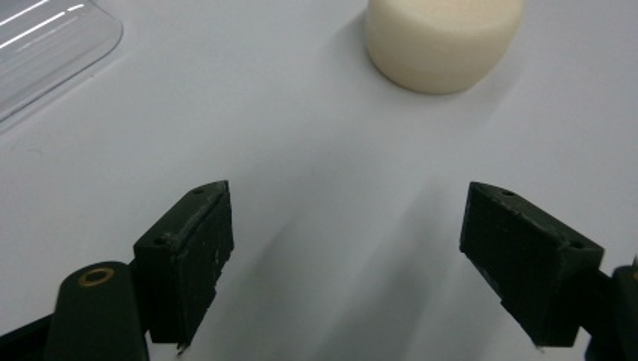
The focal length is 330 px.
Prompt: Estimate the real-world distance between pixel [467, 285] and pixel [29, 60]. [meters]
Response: approximately 0.230m

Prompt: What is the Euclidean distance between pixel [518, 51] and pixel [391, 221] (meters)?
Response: approximately 0.118m

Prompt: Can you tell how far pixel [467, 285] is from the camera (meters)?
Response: approximately 0.123m

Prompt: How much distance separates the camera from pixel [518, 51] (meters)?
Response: approximately 0.168m

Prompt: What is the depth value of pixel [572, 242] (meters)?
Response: approximately 0.064m

